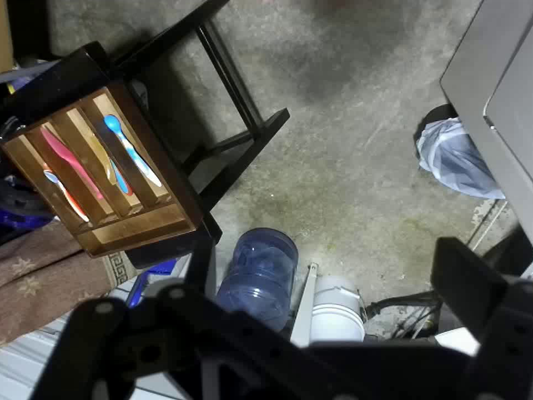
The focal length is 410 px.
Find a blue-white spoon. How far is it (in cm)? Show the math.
Pixel: (110, 120)
Edge pixels: (107, 115), (159, 186)
Span in the image = √((159 - 107)² + (186 - 115)²) = 88 px
Real span ≈ 16.2 cm
Depth = focal length × real span / span in the image = 410 × 16.2 / 88 = 75.5 cm
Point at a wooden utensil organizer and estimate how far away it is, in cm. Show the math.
Pixel: (130, 220)
Edge pixels: (59, 110), (147, 243)
Span in the image = √((147 - 59)² + (243 - 110)²) = 159 px
Real span ≈ 31.4 cm
Depth = focal length × real span / span in the image = 410 × 31.4 / 159 = 81.0 cm
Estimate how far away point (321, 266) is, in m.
1.74
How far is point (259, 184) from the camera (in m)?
1.59
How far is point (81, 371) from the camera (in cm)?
8.5
